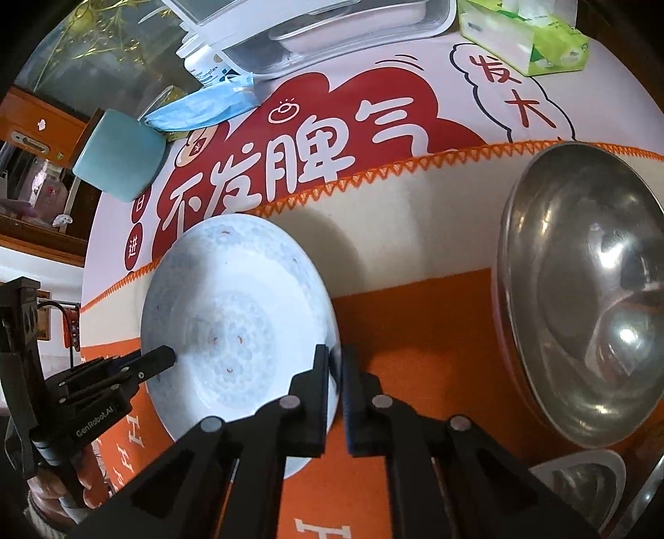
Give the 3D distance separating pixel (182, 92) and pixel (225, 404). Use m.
They're about 0.434 m apart.
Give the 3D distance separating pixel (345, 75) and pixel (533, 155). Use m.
They're about 0.180 m apart.
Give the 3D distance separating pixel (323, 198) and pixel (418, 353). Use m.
They're about 0.115 m apart.
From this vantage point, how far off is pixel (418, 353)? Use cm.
That's 12.9 cm.
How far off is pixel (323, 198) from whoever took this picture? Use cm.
16.3 cm or so.
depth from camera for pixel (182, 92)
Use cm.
Estimated at 25.8 cm.
